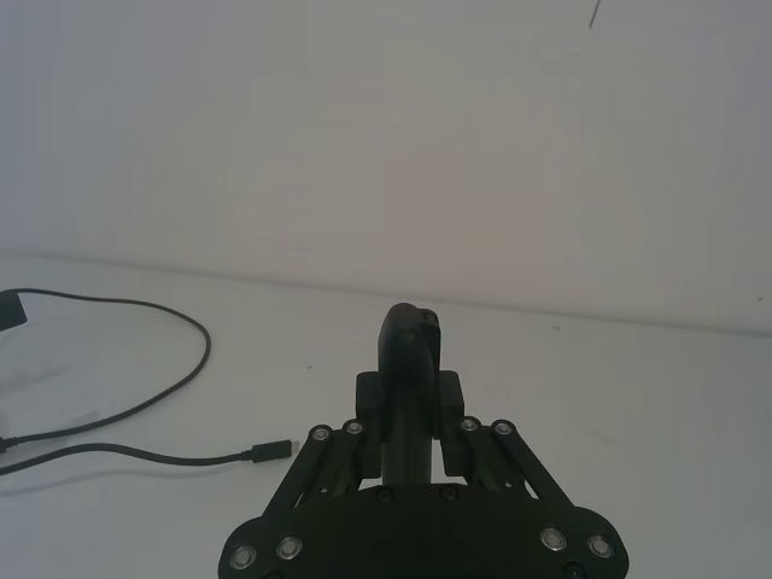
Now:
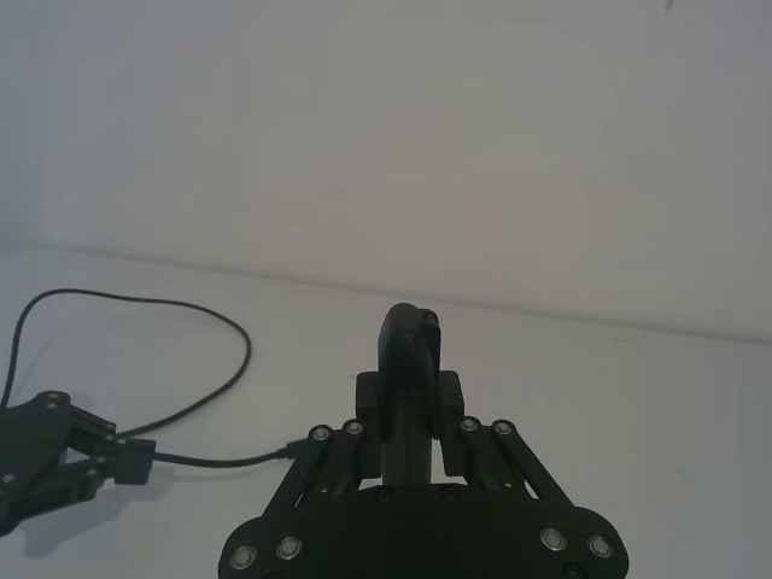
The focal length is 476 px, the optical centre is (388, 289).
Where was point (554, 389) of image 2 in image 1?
[505, 381]
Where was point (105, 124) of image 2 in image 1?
[62, 122]
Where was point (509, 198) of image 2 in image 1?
[464, 200]
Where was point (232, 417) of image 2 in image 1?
[190, 413]
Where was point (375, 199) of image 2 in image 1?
[336, 200]
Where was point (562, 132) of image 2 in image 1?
[512, 137]
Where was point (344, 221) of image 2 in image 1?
[305, 221]
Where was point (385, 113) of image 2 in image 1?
[344, 117]
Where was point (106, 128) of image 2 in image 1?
[63, 126]
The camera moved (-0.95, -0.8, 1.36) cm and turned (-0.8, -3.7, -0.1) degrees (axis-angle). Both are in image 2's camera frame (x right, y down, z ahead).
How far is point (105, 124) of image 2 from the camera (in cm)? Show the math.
Same point in image 1: (62, 122)
Lens distortion: small
With the camera's turn undone = (62, 122) rotated by (0.8, 3.7, 0.1) degrees = (104, 121)
Shift in y = 121 - 124 = -3 px, too small to triangulate
Depth: about 50.9 cm
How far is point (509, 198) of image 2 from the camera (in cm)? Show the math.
Same point in image 1: (464, 200)
Lens distortion: small
With the camera's turn undone = (464, 200) rotated by (0.8, 3.7, 0.1) degrees = (496, 192)
Shift in x = 496 - 509 = -13 px
Pixels from centre = 496 - 388 = 108 px
Depth = (focal length * move right - pixels from centre * move ahead) / shift = (476 * (-0.95) - 108 * 1.36) / (-13) = (-452.2 - 146.88) / (-13) = -599.08 / (-13) = 46.1 cm
